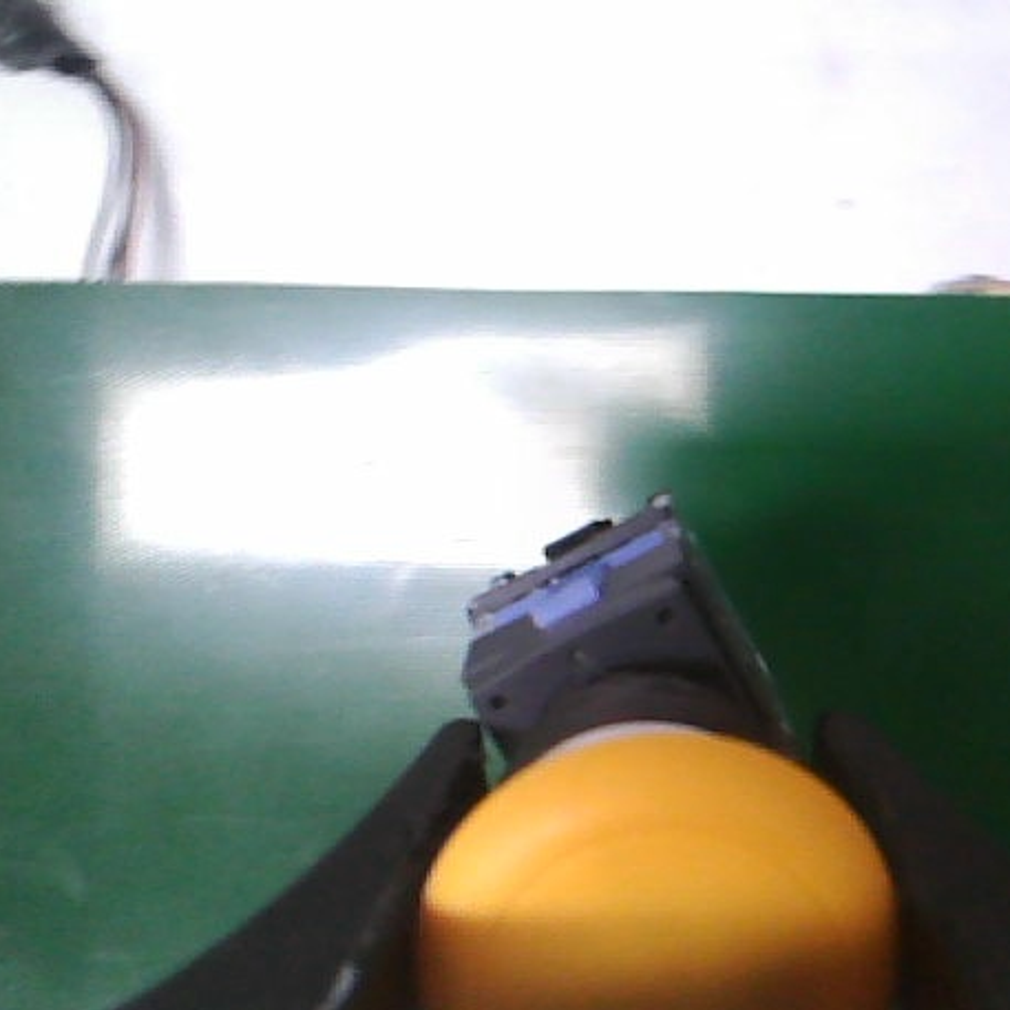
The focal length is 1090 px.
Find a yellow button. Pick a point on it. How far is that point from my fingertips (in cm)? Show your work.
Where the fingertips would meet: at (675, 803), depth ≈ 11.7 cm
Yellow button: at (661, 896), depth ≈ 7.3 cm
Forward = object depth − fingertip depth = 7.3 − 11.7 = -4.4 cm
Right of the fingertips ≈ -0.2 cm
Down from the fingertips ≈ -0.6 cm
Distance = √(forward² + right² + down²) = √((-4.4)² + (-0.2)² + (-0.6)²) = 4.4 cm
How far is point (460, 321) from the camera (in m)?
0.207
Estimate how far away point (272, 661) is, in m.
0.209
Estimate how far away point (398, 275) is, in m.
0.279
